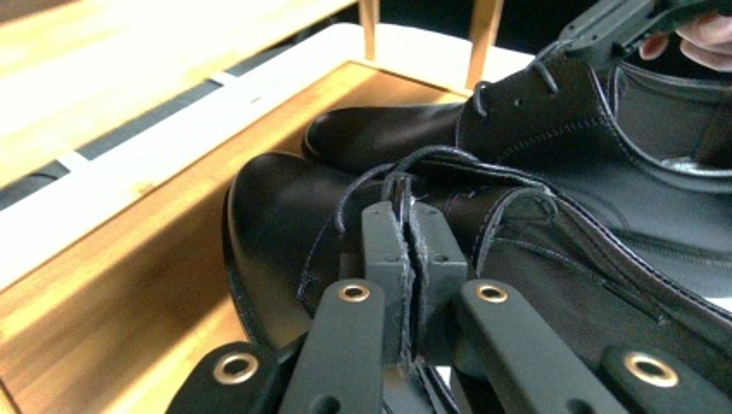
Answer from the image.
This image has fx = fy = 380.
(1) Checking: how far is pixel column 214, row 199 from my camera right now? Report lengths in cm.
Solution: 31.9 cm
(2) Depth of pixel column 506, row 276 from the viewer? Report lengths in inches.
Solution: 5.2 in
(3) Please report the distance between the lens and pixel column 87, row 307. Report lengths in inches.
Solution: 10.0 in
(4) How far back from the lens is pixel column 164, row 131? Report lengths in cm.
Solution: 39.0 cm
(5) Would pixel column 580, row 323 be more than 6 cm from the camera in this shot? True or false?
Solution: true
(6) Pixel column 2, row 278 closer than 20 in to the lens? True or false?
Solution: true
